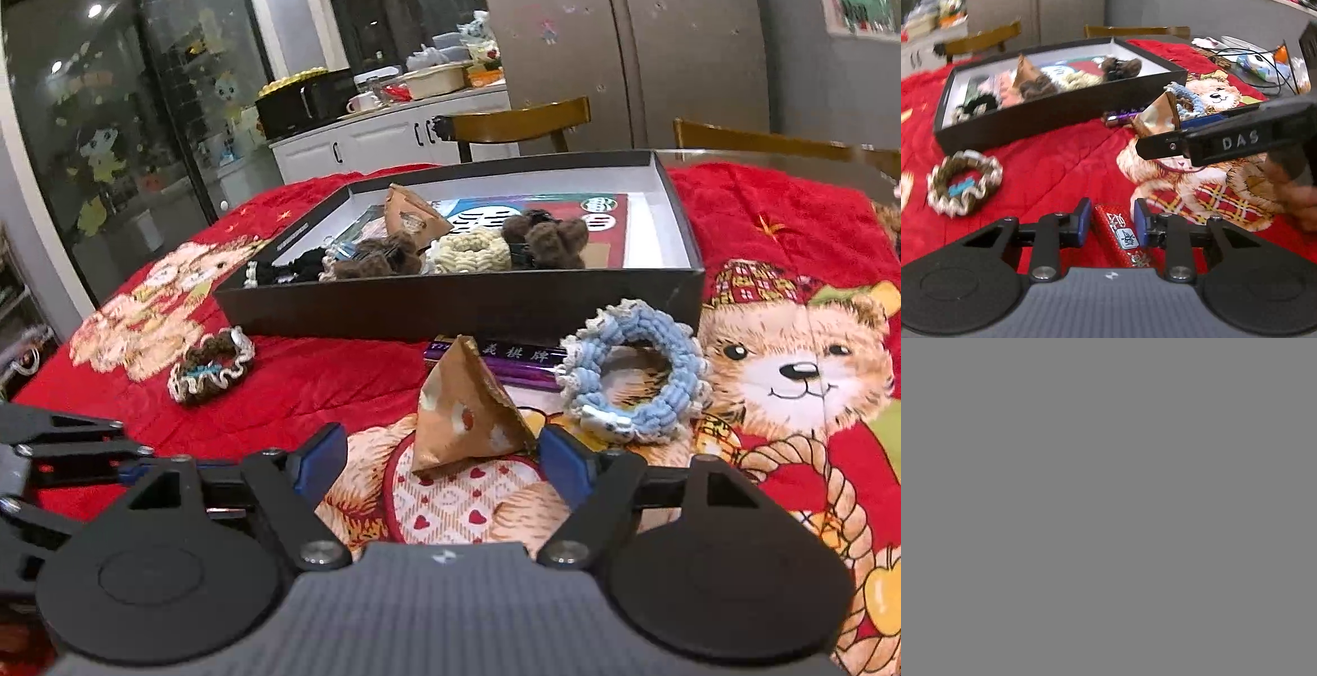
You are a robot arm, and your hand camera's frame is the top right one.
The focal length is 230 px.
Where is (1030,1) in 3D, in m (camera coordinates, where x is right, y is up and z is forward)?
(-0.491, 1.001, 1.079)

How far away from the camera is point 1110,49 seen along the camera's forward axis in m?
0.430

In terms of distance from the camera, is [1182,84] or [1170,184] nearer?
[1170,184]

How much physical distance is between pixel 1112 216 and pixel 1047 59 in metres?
0.356

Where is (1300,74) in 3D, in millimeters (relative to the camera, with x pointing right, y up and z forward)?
(478, 222, 392)

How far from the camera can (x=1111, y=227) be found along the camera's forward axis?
136mm

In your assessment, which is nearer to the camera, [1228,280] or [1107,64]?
[1228,280]

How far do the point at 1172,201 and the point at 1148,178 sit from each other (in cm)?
3.1

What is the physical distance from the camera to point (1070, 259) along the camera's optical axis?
0.148 meters

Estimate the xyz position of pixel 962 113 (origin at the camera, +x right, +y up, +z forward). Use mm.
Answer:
(-154, 54, 201)

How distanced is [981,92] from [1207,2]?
3.433 feet

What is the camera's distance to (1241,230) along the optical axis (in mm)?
83

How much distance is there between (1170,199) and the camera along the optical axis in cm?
18.4

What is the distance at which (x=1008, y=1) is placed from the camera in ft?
3.321

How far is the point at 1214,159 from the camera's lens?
13.8 centimetres

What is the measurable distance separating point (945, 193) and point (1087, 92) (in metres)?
0.176

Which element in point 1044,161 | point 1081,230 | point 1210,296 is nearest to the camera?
point 1210,296

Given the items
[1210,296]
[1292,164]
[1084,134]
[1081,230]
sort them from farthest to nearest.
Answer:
[1084,134], [1292,164], [1081,230], [1210,296]

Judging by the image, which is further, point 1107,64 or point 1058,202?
point 1107,64

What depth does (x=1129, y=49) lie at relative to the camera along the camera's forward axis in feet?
1.295

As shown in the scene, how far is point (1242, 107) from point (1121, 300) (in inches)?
8.03

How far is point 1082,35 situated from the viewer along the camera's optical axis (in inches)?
55.38

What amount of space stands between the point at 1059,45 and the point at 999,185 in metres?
0.323
